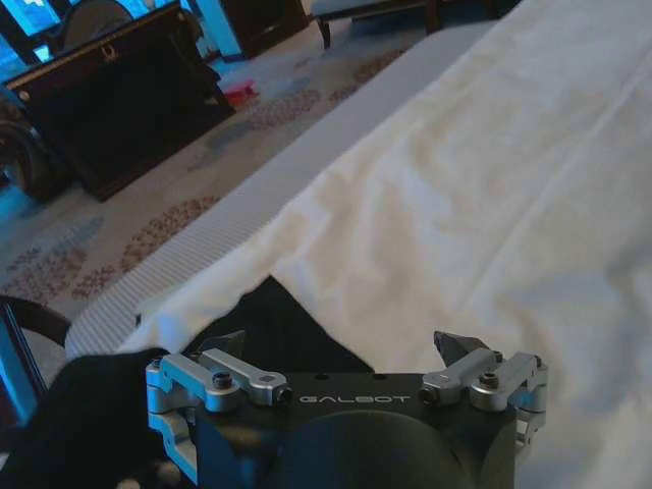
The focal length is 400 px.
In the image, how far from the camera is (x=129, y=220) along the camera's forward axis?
221.7 centimetres

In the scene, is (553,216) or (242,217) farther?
(242,217)

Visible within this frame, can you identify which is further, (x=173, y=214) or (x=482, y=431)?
(x=173, y=214)

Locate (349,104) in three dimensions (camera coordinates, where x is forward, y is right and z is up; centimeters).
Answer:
(114.3, 7.7, 40.9)

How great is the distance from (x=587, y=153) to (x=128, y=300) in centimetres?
78.8

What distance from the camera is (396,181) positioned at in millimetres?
433

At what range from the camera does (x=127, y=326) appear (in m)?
0.710

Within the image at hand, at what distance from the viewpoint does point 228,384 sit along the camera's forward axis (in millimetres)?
119

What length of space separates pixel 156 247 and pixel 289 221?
1615 millimetres

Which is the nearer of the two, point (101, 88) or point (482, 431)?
point (482, 431)

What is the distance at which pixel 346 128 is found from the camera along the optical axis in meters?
1.022

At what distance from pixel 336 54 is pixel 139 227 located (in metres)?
2.214

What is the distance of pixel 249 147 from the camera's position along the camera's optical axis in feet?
7.972

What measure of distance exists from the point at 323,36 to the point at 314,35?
0.637 m

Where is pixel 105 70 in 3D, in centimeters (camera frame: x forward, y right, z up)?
(251.0, -138.4, 112.1)

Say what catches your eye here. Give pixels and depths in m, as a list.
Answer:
- dark fabric [286,326]: 0.329 m

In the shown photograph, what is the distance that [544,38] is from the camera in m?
0.584

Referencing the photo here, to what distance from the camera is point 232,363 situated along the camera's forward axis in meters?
0.138
